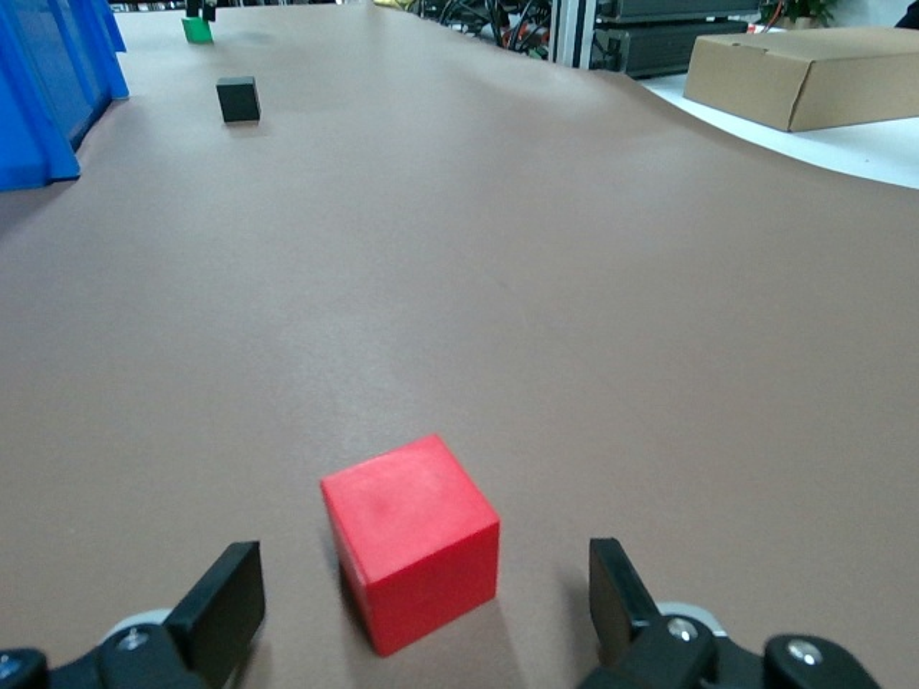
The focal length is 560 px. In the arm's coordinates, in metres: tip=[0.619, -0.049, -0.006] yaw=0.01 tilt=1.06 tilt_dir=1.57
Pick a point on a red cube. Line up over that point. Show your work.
Red cube: pixel (417, 530)
Spot straight below the gripper: (426, 549)
Error right in the image ~ 0.000 m
Error up in the image ~ -0.014 m (measured parallel to the ground, though from here the point appears above the landing spot)
Image right, in the arm's axes = (cos(yaw), sin(yaw)) = (cos(0.01), sin(0.01)) = (1.000, 0.010)
Image up, in the arm's axes = (-sin(yaw), cos(yaw)) = (-0.010, 1.000)
Move = error right * image right + error up * image up = 0.000 * (1.000, 0.010) + (-0.014) * (-0.010, 1.000) = (0.000, -0.014) m
Goal = tip + move = (0.619, -0.049) + (0.000, -0.014) = (0.619, -0.063) m
Length of the move = sqrt(0.000**2 + (-0.014)**2) = 0.014 m
Lined up to begin with (within 0.02 m)? 0.014 < 0.02, so yes
